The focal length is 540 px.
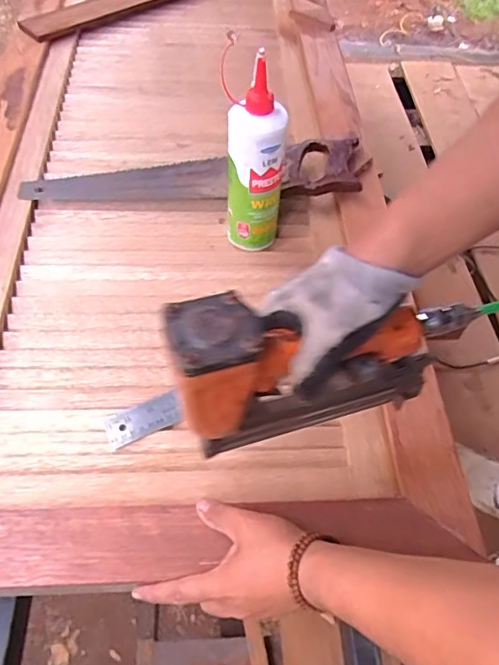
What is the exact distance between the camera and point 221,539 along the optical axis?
484 mm

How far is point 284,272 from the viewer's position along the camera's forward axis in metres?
0.709

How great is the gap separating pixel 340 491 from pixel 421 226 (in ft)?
0.925

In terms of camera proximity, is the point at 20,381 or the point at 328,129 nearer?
the point at 20,381

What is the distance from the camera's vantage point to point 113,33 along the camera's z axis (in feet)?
3.349

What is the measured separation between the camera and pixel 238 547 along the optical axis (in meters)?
0.454

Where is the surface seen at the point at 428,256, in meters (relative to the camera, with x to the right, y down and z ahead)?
(0.125, -0.053, 0.377)

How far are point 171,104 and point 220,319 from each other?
695 mm

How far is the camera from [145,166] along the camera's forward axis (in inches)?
31.80

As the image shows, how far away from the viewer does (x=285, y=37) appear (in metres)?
1.057

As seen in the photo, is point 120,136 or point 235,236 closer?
point 235,236

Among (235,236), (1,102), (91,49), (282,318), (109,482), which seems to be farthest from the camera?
(91,49)

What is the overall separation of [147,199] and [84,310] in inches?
7.81

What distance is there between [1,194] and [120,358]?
0.310 meters

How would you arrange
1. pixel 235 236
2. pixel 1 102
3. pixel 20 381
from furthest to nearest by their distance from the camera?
pixel 1 102
pixel 235 236
pixel 20 381

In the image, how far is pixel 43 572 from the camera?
0.461m

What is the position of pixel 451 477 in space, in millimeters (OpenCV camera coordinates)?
(196, 140, 526)

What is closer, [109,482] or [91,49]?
[109,482]

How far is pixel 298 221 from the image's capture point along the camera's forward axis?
77.0 cm

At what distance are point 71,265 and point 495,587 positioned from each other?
584 mm

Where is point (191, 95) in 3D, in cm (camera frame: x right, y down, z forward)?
(-10.0, -41.1, 93.8)

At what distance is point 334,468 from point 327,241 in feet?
1.065

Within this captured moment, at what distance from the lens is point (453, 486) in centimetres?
52.0
